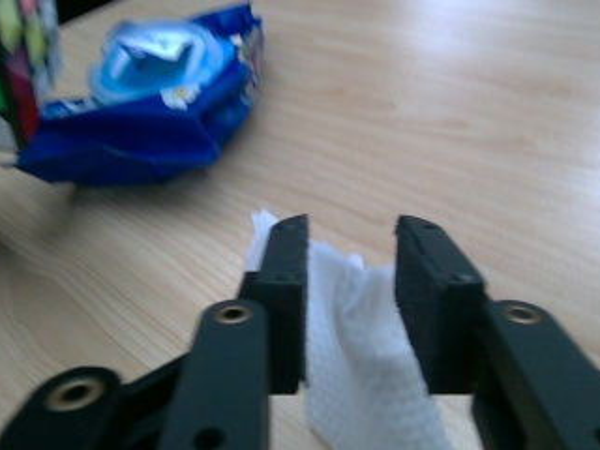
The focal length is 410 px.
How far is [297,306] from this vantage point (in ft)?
0.240

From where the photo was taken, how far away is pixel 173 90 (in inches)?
8.71

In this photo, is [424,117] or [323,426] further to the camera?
[424,117]

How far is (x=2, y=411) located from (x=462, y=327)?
7.38 inches

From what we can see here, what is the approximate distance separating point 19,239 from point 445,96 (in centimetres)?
27.7

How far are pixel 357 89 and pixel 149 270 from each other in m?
0.188

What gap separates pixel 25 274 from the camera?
0.220m

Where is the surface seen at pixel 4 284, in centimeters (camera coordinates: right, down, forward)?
(-15.4, 3.1, 21.9)

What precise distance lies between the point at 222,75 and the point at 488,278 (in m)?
0.178

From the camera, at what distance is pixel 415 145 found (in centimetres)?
24.0

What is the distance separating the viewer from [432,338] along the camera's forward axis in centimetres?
7.5

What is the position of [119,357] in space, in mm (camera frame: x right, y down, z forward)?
(-77, 57, 178)

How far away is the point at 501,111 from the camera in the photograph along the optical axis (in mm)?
249

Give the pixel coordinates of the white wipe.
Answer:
(364,366)

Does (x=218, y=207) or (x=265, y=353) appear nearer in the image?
(x=265, y=353)

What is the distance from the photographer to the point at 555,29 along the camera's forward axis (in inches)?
12.11

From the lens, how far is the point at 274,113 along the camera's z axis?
287 mm

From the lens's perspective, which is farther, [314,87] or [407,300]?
[314,87]
